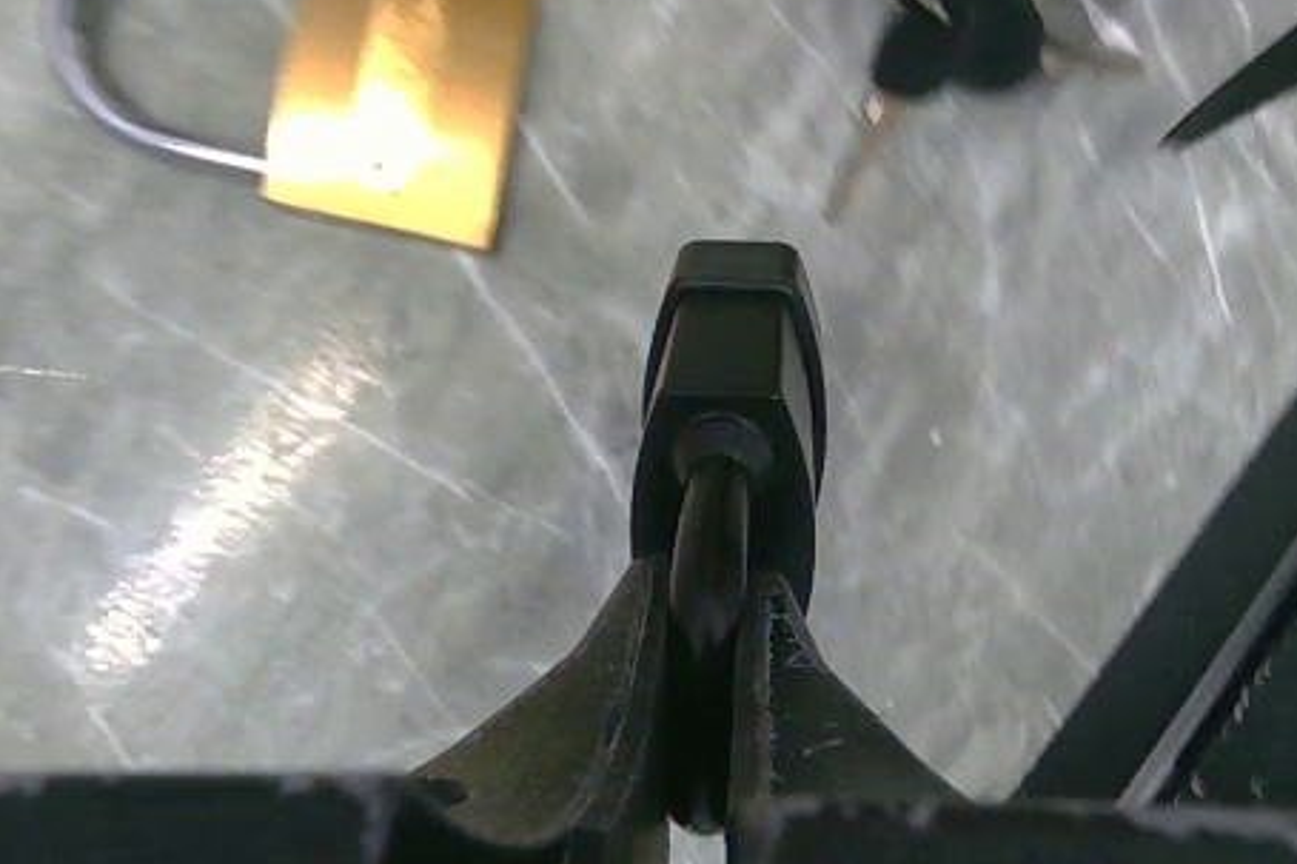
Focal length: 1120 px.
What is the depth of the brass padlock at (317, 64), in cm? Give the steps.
True size ≈ 10.6 cm
Edges: (52, 6), (519, 109)
Size in pixels = sqrt((519 - 52)^2 + (109 - 6)^2) = 478 px
Distance = focal length * true size / size in pixels = 1120 * 10.6 / 478 = 24.8 cm
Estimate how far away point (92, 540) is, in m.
0.25
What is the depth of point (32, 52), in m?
0.25
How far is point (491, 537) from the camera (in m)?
0.27
